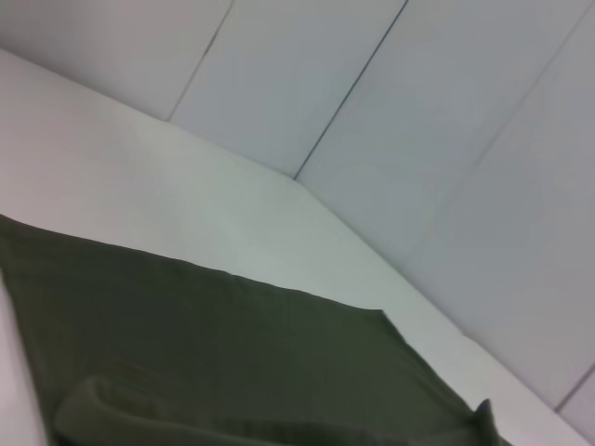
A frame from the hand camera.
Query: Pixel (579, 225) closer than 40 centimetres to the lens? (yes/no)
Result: No.
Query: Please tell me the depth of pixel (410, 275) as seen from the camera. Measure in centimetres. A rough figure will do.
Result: 115 centimetres.
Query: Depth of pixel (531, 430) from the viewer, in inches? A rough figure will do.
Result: 29 inches.
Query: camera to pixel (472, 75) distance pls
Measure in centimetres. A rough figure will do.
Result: 117 centimetres.
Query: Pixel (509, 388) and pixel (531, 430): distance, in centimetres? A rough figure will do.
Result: 12 centimetres.
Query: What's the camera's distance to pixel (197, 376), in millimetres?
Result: 397 millimetres.
